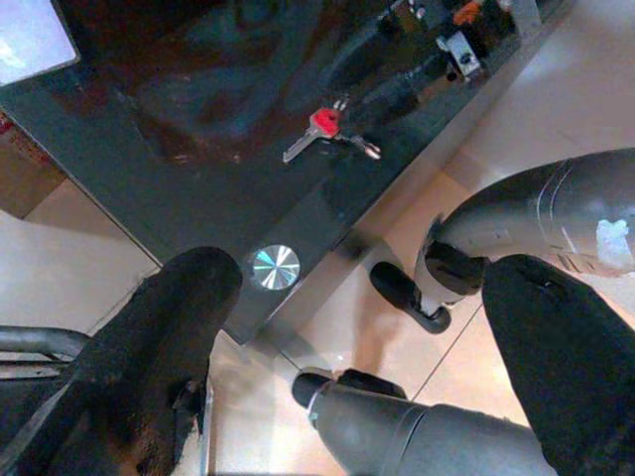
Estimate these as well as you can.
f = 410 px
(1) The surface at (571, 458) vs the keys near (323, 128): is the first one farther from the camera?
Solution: No
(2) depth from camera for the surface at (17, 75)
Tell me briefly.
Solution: The surface at (17, 75) sits about 0.267 m away.
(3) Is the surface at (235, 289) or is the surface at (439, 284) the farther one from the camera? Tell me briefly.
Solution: Looks like the surface at (439, 284).
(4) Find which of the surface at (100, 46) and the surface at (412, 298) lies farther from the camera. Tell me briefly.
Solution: It would be the surface at (412, 298).
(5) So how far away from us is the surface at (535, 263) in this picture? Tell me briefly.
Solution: Close to 0.089 m.
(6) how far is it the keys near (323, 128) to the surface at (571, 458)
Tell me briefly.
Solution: ~0.232 m
